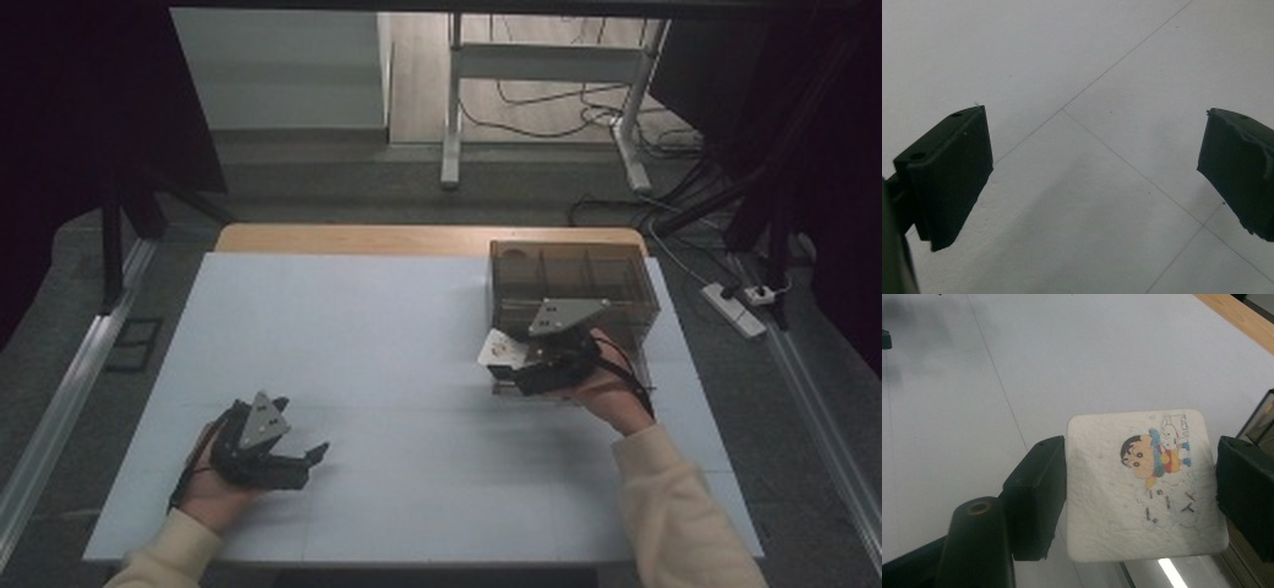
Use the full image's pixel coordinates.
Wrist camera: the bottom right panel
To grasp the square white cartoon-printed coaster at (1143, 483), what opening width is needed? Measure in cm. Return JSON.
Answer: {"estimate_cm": 4.9}
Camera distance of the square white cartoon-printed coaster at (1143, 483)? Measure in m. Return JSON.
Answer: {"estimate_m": 0.088}
